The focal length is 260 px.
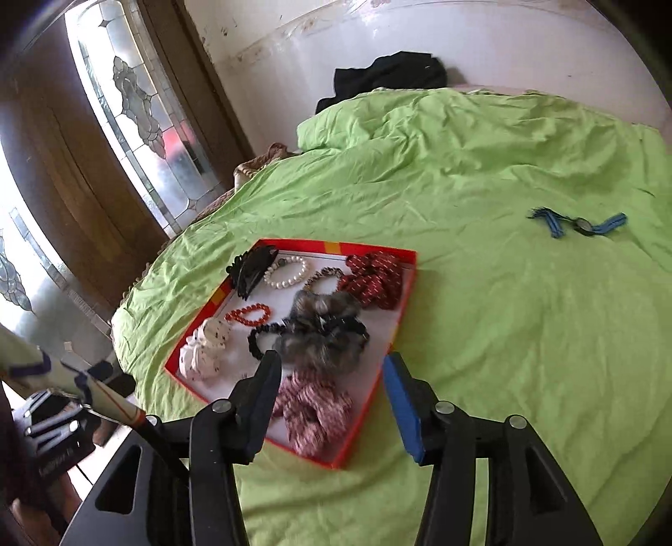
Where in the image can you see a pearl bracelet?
(286,271)

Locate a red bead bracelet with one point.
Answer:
(249, 316)

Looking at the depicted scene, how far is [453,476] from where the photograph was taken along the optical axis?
0.152ft

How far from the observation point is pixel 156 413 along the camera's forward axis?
0.263m

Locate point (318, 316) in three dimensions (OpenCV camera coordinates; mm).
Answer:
(-14, 27, 256)

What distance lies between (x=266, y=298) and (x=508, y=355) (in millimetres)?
310

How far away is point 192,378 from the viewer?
27.1 centimetres

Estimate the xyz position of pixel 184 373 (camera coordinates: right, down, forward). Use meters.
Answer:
(-0.179, 0.103, 0.264)

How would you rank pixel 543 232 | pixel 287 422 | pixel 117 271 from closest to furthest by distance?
pixel 287 422
pixel 543 232
pixel 117 271

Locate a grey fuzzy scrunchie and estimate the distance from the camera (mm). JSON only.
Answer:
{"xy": [324, 332], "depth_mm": 237}

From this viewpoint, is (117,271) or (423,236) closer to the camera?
(423,236)

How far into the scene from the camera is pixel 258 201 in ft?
1.948

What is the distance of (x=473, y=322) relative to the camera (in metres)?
0.246

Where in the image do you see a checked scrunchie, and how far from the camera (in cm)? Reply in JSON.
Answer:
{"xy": [313, 405], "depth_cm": 20.3}

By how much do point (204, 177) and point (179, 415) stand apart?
107.2 centimetres

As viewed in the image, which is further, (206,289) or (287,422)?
(206,289)

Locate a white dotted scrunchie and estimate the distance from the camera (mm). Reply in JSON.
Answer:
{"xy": [206, 349], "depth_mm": 259}

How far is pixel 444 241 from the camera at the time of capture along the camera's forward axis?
339 mm

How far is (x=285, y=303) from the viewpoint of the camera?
336mm

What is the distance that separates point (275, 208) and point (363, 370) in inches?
17.07

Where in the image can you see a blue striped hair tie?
[578, 223]

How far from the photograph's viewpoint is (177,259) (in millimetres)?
510

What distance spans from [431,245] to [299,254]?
199mm
